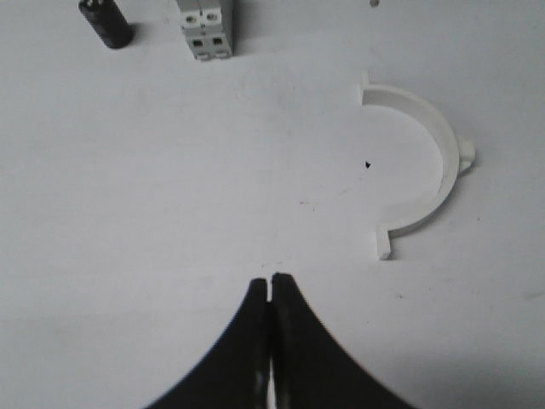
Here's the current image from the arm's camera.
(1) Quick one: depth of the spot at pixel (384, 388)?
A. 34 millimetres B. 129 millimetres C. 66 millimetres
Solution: C. 66 millimetres
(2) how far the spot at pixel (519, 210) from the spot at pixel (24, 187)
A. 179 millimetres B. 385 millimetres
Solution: B. 385 millimetres
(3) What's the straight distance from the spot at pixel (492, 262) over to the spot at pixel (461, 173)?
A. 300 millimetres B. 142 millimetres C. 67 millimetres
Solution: C. 67 millimetres
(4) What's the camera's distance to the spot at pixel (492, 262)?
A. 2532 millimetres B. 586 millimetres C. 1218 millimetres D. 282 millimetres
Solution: D. 282 millimetres
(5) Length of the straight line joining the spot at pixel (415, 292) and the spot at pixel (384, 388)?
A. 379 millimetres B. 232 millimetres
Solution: B. 232 millimetres
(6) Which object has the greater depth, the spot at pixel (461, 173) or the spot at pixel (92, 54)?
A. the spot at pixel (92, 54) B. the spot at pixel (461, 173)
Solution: A. the spot at pixel (92, 54)
